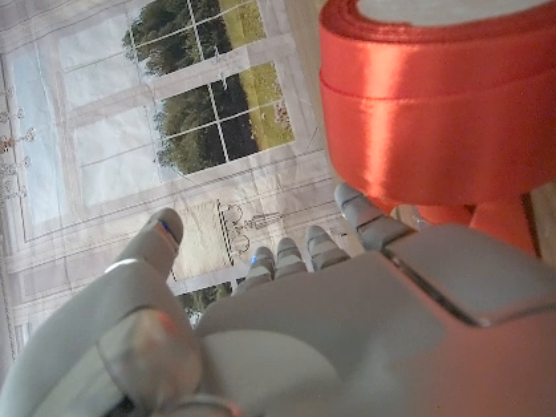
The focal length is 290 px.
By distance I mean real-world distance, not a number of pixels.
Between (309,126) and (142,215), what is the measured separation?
0.335 meters

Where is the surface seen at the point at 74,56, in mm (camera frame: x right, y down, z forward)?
(-420, -290, 543)

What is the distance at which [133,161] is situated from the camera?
52.0 centimetres

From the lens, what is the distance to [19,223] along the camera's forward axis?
19.96 inches

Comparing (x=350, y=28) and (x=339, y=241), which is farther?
(x=339, y=241)

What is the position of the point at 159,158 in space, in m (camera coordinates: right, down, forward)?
(-0.223, -0.086, 0.522)

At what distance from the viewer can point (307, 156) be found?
53.3 centimetres

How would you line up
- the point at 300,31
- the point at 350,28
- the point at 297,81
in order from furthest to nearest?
the point at 297,81
the point at 300,31
the point at 350,28

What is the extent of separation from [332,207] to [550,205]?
0.381 m

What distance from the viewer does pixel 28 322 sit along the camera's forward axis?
489 millimetres

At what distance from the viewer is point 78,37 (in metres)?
0.548

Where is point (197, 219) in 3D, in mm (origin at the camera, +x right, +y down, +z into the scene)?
(-147, 19, 512)

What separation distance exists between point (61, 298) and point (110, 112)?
339mm

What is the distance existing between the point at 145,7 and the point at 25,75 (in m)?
0.289

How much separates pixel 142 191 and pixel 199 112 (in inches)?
6.85

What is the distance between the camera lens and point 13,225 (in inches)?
19.93

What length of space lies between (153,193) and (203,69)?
23.6 centimetres

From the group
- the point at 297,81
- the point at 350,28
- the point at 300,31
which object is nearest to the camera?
the point at 350,28

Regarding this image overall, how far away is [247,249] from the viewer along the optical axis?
1.681ft

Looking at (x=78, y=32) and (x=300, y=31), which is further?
(x=78, y=32)

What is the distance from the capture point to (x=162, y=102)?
0.535 m

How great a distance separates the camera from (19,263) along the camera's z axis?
1.641 ft

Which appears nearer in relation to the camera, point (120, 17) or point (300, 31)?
point (300, 31)
